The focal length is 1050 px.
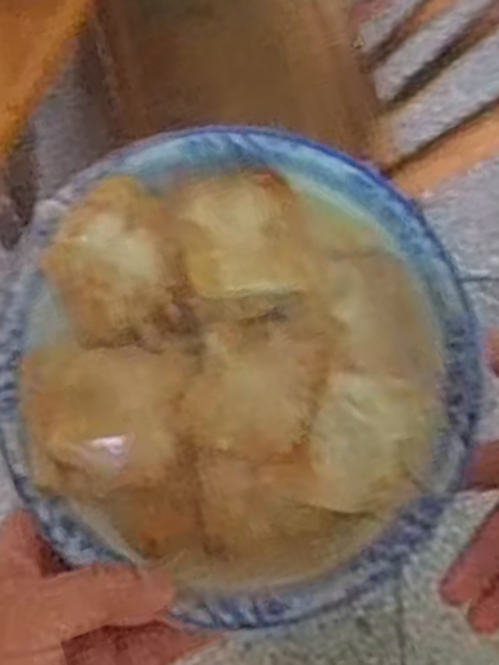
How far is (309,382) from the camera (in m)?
0.378

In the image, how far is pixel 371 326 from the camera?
40.1cm

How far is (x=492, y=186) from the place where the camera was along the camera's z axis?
4.387 feet

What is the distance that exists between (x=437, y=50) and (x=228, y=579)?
0.652m

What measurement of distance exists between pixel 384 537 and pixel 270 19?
0.760 m

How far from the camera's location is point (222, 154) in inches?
15.61

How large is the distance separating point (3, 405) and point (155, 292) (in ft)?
0.229

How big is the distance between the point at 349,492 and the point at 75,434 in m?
0.100

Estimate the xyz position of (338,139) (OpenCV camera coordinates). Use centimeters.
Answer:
(8.7, -18.9, 102.3)

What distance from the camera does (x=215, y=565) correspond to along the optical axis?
15.67 inches

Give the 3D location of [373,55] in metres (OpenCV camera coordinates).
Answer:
(0.118, -0.262, 0.985)

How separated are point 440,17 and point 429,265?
0.585 m

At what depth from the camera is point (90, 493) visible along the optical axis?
0.393m

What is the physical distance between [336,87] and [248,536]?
702 mm

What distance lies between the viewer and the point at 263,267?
38.6cm

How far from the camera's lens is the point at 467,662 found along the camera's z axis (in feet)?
4.080

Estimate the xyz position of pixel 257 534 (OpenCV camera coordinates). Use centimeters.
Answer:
(0.2, 7.1, 39.8)

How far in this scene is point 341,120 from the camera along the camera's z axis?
1021mm
